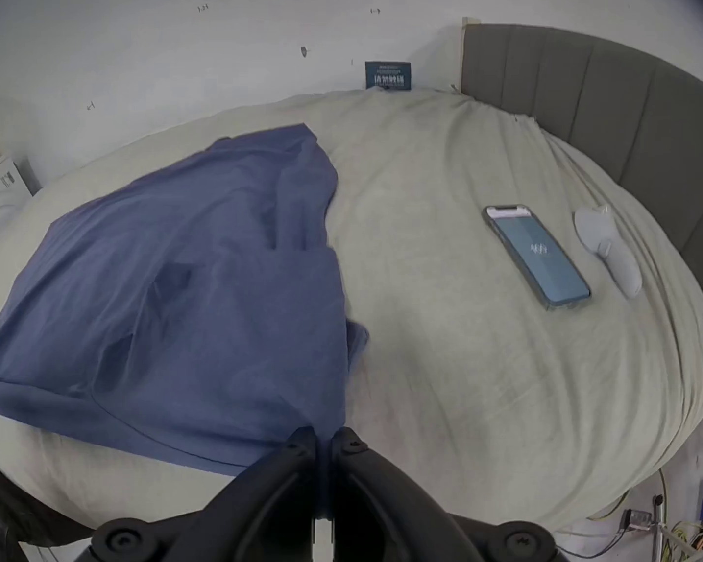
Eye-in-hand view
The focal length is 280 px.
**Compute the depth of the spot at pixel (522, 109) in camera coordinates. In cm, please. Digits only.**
54.4

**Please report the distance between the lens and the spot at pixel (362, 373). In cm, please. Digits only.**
18.2

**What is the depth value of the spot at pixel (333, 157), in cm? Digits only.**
39.5

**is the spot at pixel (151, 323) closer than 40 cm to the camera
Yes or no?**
yes

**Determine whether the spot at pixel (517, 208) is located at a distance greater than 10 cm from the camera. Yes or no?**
yes

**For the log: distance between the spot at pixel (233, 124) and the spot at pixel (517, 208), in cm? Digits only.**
67.2

